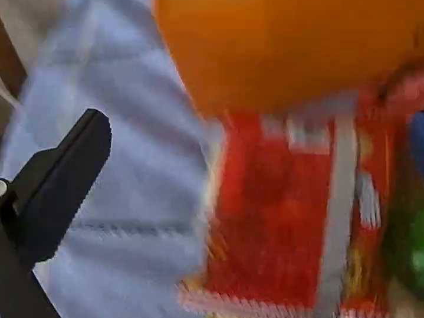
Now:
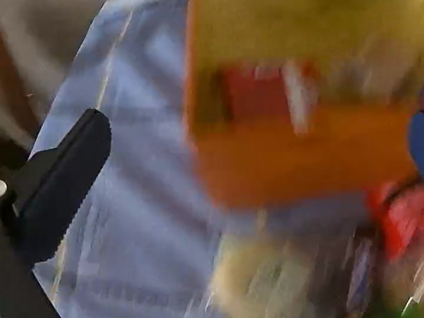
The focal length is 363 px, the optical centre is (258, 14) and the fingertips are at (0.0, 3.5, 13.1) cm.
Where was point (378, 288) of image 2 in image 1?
[388, 192]
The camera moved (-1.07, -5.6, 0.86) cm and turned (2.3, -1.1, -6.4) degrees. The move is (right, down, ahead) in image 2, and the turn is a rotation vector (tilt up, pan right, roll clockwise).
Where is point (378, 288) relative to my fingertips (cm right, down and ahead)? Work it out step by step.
In image 1: (388, 192)
Lens distortion: too large to triangulate
Depth by eye ≈ 16.7 cm
Right of the camera ≈ 7.4 cm
Down from the camera ≈ 16.9 cm
Offset = (right, down, depth) - fingertips = (7.4, 16.9, 16.7) - (0.0, 3.5, 13.1) = (7.4, 13.4, 3.6) cm
If I closed now, would that point be between the fingertips? no
